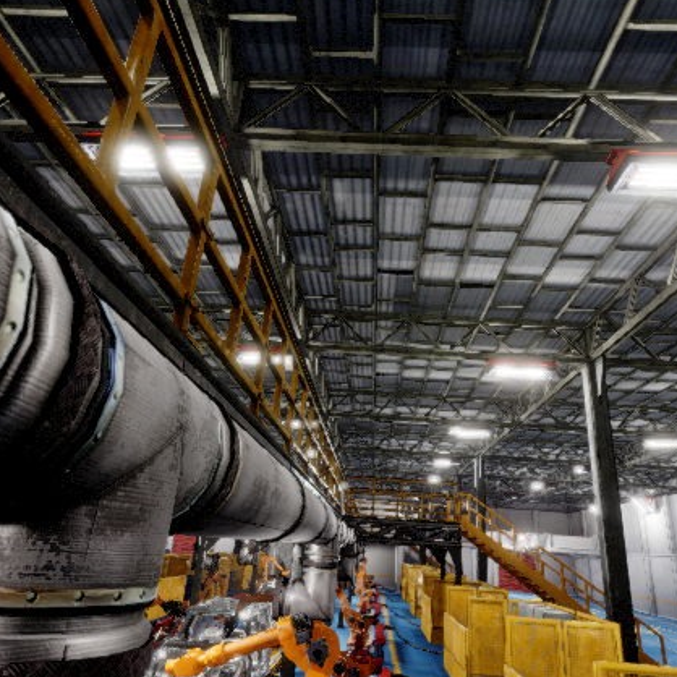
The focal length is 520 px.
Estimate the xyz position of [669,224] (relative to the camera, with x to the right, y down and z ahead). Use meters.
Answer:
(6.21, -2.14, 9.43)

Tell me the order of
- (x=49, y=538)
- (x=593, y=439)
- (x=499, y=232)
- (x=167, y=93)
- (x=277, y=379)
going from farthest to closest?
(x=593, y=439), (x=499, y=232), (x=167, y=93), (x=277, y=379), (x=49, y=538)

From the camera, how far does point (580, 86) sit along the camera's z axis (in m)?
6.83

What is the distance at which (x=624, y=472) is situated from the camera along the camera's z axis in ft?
113

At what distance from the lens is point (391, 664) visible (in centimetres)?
1551

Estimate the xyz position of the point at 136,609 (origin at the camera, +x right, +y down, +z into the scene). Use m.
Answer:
(-0.44, 0.59, 1.15)

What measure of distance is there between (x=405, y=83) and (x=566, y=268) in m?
6.13

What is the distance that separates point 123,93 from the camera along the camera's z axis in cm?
222

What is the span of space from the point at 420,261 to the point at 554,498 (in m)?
49.4

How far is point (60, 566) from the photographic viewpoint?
1025mm

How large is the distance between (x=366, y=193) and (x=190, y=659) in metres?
7.46

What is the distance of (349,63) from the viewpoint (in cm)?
692

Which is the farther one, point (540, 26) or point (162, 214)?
point (162, 214)

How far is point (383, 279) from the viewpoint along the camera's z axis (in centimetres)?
1234

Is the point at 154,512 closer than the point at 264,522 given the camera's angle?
Yes

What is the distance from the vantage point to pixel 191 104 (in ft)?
9.53

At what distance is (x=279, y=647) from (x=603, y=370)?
12817 millimetres

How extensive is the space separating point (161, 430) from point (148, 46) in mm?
1954

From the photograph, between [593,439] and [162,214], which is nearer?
[162,214]

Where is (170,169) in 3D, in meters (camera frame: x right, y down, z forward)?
(-0.84, -0.86, 2.67)

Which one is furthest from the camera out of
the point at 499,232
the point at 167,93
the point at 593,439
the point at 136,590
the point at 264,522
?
the point at 593,439

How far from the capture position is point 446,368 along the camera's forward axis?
58.6 ft

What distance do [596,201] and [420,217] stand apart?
3.15m
